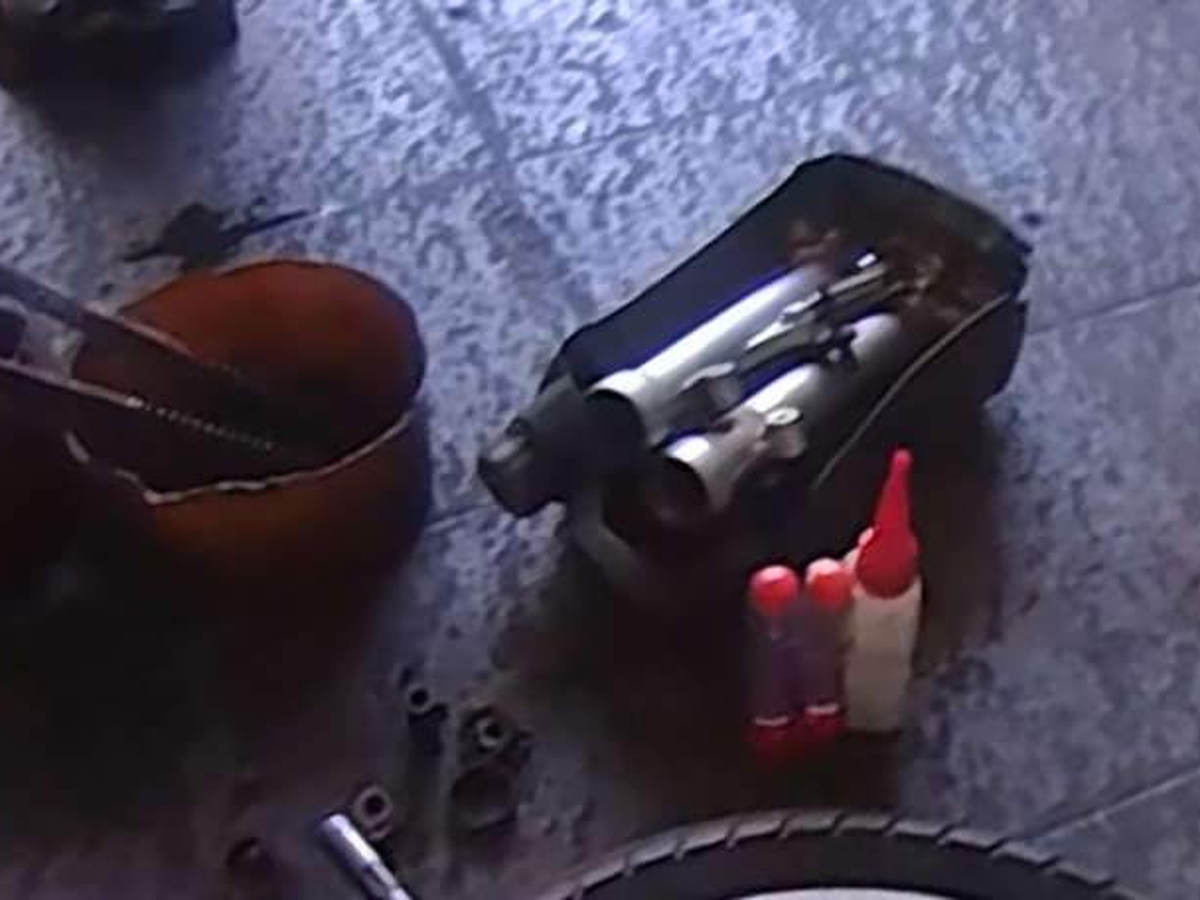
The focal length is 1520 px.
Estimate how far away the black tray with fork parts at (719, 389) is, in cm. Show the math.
Opposite edges: (611, 589), (991, 210)
Physical span ≈ 31.5 cm
Span in the image = √((991 - 611)² + (589 - 210)²) = 537 px
Distance = focal length × physical span / span in the image = 1520 × 31.5 / 537 = 89.2 cm
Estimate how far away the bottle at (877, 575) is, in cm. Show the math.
Opposite edges: (898, 451), (882, 733)
Physical span ≈ 13.8 cm
Span in the image = √((898 - 882)² + (733 - 451)²) = 282 px
Distance = focal length × physical span / span in the image = 1520 × 13.8 / 282 = 74.4 cm
